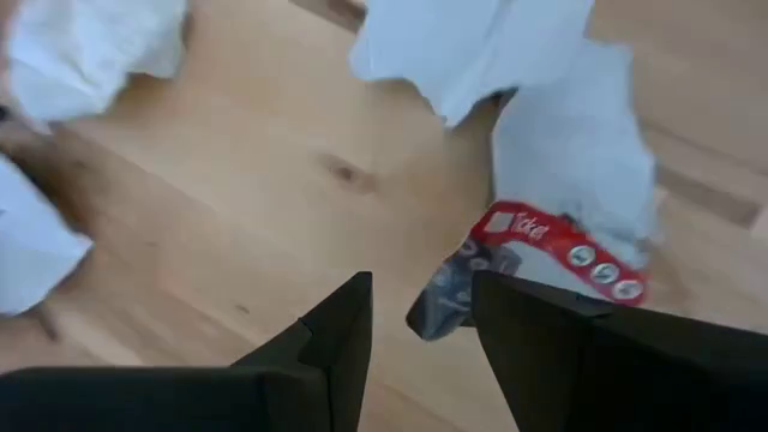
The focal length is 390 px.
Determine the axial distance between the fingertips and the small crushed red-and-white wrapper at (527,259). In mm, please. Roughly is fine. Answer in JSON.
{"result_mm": 26}
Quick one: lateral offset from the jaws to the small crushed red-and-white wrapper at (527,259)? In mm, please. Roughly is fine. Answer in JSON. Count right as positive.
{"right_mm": 39}
